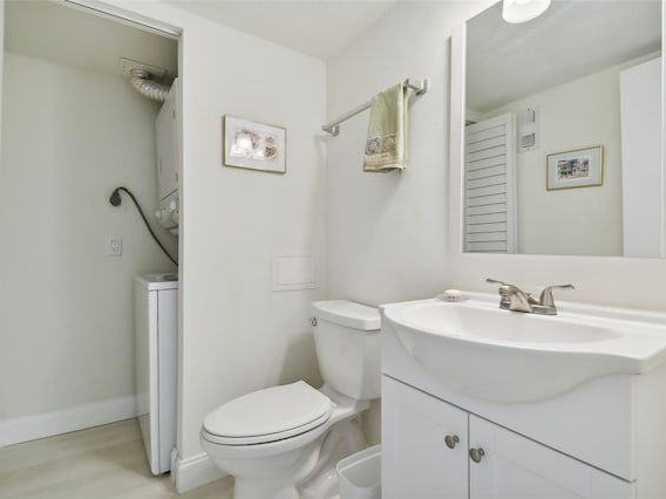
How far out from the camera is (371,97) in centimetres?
171

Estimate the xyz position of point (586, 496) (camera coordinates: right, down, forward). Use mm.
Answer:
(459, 446, 625)

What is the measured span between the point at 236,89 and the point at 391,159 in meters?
0.89

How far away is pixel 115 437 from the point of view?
6.60 feet

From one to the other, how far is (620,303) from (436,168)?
75 cm

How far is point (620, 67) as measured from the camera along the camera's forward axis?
907 millimetres

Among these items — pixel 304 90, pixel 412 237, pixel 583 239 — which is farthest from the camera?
pixel 304 90

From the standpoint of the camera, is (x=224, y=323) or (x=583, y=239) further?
(x=224, y=323)

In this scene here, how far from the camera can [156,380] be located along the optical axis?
1.64 metres

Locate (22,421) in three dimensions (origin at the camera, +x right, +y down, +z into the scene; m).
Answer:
(-1.73, 0.96, 1.99)

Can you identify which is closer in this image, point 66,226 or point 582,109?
point 582,109

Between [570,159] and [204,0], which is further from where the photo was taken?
[204,0]

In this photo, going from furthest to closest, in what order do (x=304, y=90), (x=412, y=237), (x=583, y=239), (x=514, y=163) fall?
1. (x=304, y=90)
2. (x=412, y=237)
3. (x=514, y=163)
4. (x=583, y=239)

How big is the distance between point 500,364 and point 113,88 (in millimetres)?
2618

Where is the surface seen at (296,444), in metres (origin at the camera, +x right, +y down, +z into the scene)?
(-0.13, 0.69, 1.24)

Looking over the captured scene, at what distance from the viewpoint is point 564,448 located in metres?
0.65

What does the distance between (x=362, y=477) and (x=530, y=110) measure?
1389 millimetres

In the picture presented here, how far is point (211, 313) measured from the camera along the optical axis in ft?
5.47

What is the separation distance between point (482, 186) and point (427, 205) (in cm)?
23

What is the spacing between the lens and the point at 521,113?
1.14 metres

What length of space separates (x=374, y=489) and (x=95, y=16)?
2.28 meters

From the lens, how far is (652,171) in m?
0.84

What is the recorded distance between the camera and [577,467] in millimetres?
636
